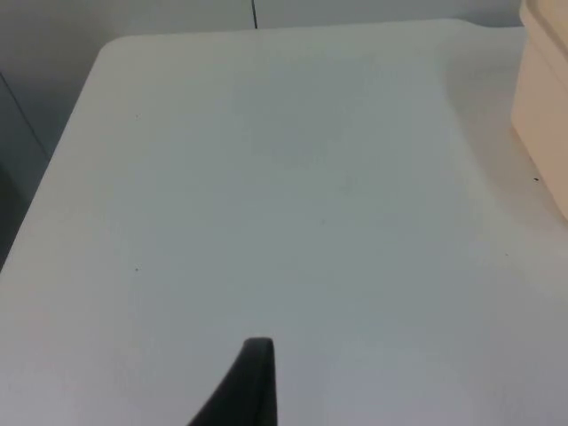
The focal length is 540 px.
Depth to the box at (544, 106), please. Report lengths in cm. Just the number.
49.7
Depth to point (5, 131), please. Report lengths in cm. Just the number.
91.0
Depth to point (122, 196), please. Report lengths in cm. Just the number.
54.2
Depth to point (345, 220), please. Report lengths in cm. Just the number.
50.2
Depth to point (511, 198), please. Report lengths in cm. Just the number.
51.0
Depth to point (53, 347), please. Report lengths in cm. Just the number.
43.0
